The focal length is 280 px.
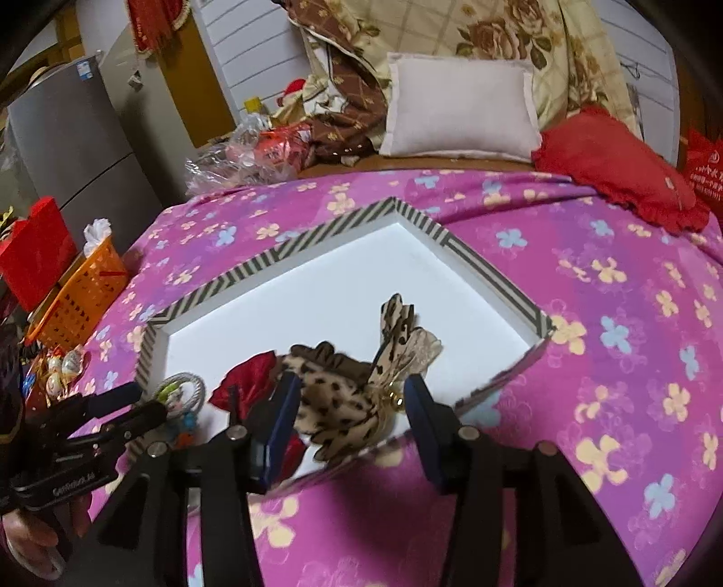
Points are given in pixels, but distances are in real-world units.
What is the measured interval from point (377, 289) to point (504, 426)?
0.160 metres

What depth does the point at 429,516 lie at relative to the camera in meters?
0.122

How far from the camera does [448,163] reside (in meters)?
0.528

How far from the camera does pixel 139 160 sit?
1.159 metres

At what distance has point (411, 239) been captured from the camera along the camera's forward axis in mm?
284

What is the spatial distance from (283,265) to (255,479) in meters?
0.255

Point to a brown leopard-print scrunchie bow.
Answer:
(357, 398)

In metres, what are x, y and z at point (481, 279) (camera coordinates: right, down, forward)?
(0.107, -0.024, 0.203)

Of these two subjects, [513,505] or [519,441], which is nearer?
[513,505]

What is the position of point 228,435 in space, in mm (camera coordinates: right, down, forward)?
(-38, 39, 74)

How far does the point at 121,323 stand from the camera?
365 mm

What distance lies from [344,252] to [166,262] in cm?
39.2

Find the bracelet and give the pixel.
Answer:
[181,393]

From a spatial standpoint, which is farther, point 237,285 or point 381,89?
point 381,89

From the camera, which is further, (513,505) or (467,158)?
(467,158)

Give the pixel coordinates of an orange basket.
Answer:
(79, 288)

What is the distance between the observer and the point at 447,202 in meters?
0.303

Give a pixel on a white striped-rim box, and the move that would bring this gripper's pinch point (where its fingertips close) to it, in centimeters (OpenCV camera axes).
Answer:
(316, 243), offset (-3.6, -10.8, 16.8)

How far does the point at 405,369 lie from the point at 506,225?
0.746 ft

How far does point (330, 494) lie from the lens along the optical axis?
0.145 meters

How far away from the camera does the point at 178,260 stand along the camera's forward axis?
1.462 feet
